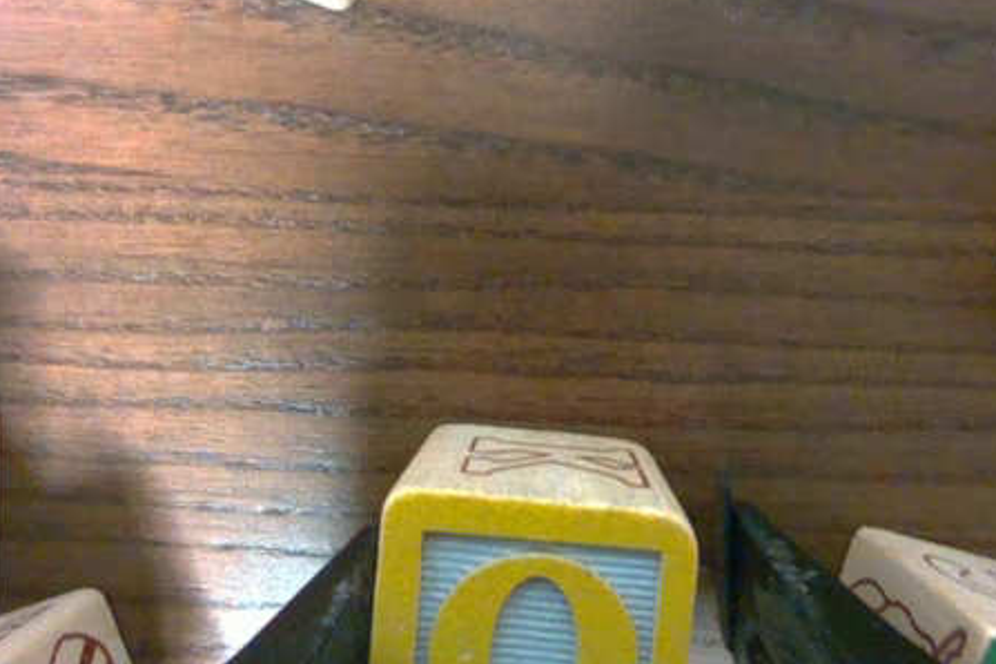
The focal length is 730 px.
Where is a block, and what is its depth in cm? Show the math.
Pixel: (538, 551)
Edges: (380, 569), (693, 587)
Size in pixels = √((693 − 380)² + (587 − 569)²) = 314 px
True size ≈ 3.1 cm
Distance from the camera = focal length × true size / size in pixels = 730 × 3.1 / 314 = 7.2 cm
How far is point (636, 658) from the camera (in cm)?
7.3
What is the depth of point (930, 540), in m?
0.097
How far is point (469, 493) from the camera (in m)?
0.072
